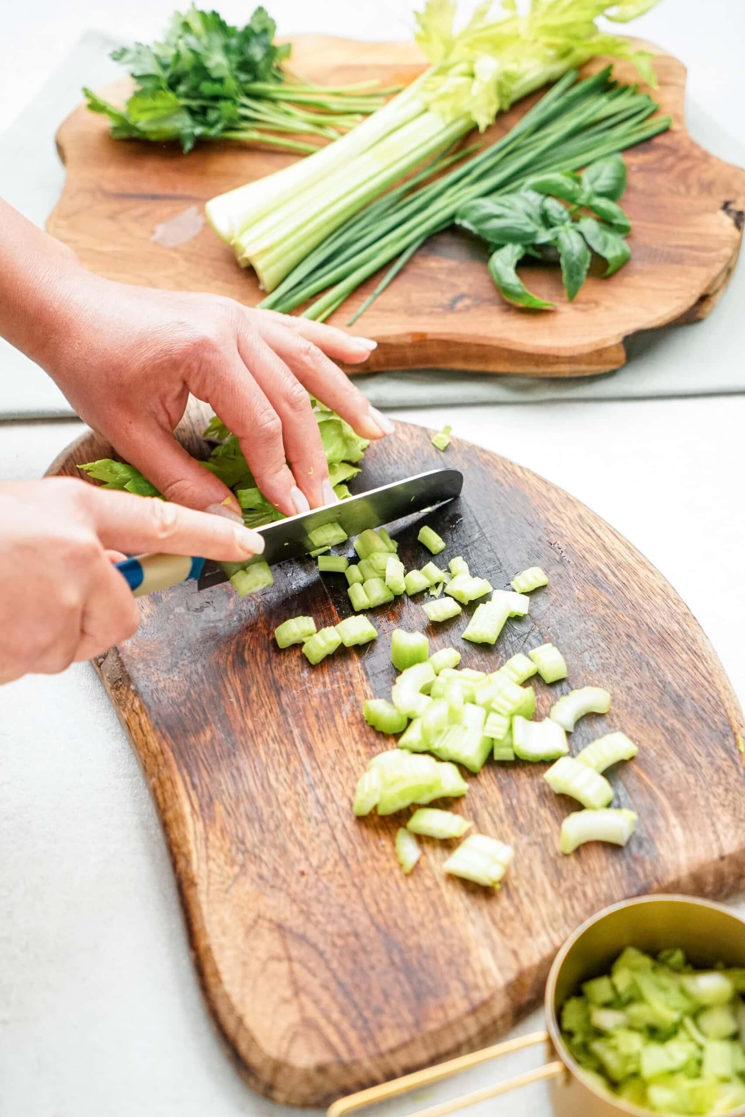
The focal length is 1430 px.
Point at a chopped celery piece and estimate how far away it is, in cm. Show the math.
Location: (596, 828)
Edges: (561, 836), (636, 820)
Span in the image = √((636 − 561)² + (836 − 820)²) = 77 px
Real span ≈ 3.6 cm
Distance from the camera = focal length × real span ÷ span in the image = 1430 × 3.6 ÷ 77 = 66.9 cm
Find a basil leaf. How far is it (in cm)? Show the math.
Location: (573, 260)
Edges: (571, 228), (571, 300)
Span in the image = 300 − 228 = 72 px
Real span ≈ 4.9 cm
Distance from the camera = focal length × real span ÷ span in the image = 1430 × 4.9 ÷ 72 = 97.3 cm
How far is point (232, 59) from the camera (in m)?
1.087
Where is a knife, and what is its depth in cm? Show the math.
Location: (297, 533)
Edges: (130, 587), (461, 479)
Span in the image = √((461 − 130)² + (587 − 479)²) = 348 px
Real span ≈ 19.3 cm
Distance from the camera = focal length × real span ÷ span in the image = 1430 × 19.3 ÷ 348 = 79.3 cm
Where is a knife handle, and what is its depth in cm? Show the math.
Location: (158, 572)
Edges: (120, 573), (204, 564)
Span in the image = √((204 − 120)² + (573 − 564)²) = 84 px
Real span ≈ 4.1 cm
Distance from the camera = focal length × real span ÷ span in the image = 1430 × 4.1 ÷ 84 = 69.8 cm
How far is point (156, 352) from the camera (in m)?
0.778
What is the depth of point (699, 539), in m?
0.880
